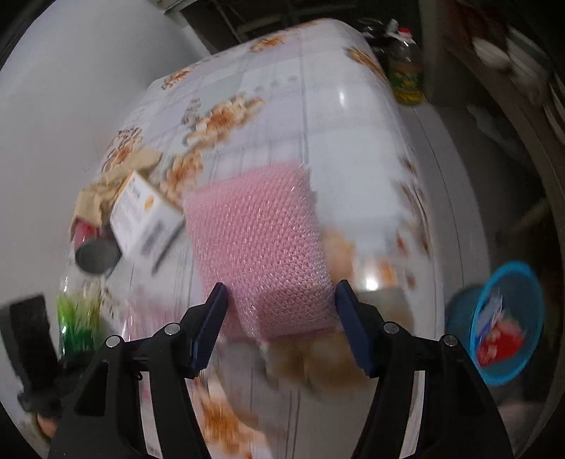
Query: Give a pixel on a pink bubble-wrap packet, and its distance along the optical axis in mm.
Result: <261, 244>, 107 mm
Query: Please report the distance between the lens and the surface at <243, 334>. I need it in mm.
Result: 112 mm.
